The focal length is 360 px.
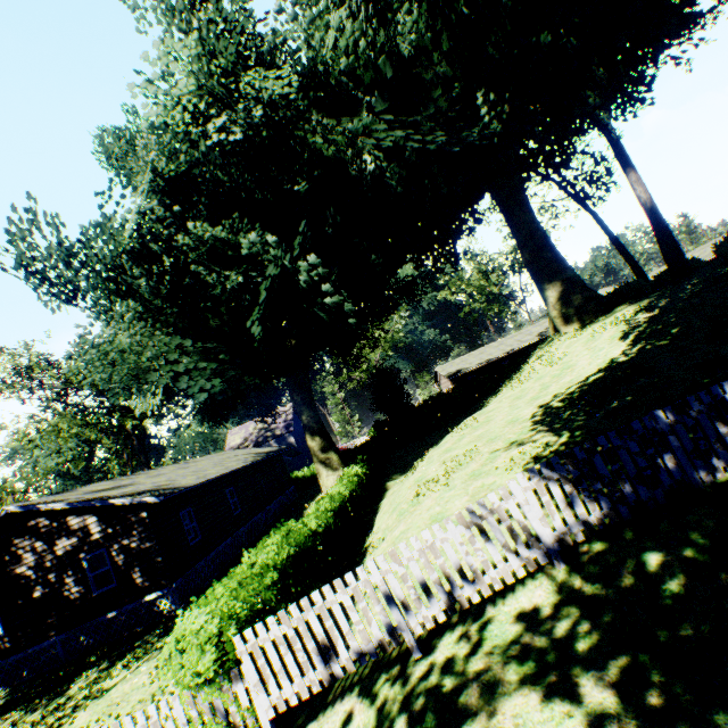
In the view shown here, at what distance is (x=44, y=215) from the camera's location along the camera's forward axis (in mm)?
13516

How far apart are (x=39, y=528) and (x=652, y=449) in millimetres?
21374

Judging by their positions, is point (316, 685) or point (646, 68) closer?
point (316, 685)

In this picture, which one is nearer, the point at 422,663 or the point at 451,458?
the point at 422,663

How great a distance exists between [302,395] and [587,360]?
16.4 metres

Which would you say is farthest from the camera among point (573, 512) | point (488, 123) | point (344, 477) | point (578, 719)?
point (344, 477)

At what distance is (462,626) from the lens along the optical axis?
5664 mm

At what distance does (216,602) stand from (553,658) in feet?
18.8

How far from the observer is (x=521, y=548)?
5480 millimetres

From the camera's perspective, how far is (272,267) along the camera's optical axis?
13.6m

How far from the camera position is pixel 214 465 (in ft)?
78.2

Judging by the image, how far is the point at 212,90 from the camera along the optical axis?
1291 cm

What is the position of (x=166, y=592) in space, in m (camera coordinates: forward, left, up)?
(14.81, 8.03, -9.28)

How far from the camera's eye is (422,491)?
1157 centimetres

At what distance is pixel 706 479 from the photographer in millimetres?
5457

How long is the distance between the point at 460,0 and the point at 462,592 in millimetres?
20553

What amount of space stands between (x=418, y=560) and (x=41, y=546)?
658 inches

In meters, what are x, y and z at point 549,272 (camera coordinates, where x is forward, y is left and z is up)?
(19.94, -10.19, 5.02)

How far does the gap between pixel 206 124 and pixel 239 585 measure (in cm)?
1505

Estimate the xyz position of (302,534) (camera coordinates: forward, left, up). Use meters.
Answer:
(9.58, 1.63, -4.47)

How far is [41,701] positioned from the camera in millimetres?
11688

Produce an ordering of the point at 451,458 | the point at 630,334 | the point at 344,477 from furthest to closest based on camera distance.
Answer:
the point at 344,477 → the point at 630,334 → the point at 451,458

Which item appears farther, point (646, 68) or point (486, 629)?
point (646, 68)
